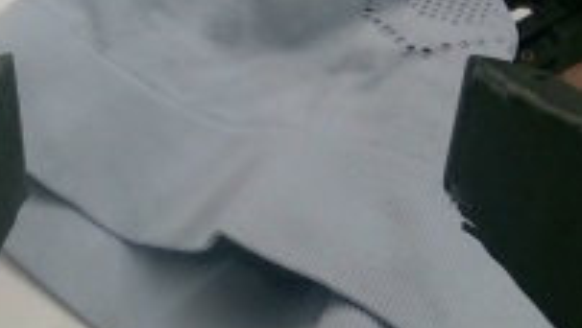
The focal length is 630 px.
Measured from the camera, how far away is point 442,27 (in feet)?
0.828

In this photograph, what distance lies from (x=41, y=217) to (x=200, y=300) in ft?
0.200

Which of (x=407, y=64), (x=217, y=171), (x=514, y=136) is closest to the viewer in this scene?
(x=514, y=136)

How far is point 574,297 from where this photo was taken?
8.3 centimetres

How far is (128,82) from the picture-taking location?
0.738ft

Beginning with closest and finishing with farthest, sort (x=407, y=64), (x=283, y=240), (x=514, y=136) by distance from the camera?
(x=514, y=136) < (x=283, y=240) < (x=407, y=64)

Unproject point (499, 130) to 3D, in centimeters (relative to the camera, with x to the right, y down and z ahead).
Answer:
(2.9, -0.5, 9.3)

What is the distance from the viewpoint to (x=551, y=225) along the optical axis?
3.37 inches

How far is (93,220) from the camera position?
0.208 m

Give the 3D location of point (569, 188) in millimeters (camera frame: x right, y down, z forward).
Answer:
(33, 3, 82)

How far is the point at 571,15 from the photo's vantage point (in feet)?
1.019

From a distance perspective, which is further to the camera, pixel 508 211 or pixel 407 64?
pixel 407 64

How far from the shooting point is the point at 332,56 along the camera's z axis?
25.1cm

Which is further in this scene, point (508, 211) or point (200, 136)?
point (200, 136)

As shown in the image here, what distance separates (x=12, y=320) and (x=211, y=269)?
0.217 ft

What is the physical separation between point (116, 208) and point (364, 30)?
12.0 centimetres

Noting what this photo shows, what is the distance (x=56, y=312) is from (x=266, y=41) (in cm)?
13.1

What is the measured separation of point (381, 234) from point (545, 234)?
11.4 cm

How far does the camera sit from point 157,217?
0.206m

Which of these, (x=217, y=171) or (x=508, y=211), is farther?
(x=217, y=171)

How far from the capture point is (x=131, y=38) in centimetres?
23.9

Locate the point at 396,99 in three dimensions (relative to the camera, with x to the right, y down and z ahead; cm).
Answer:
(3.7, -2.4, 23.4)
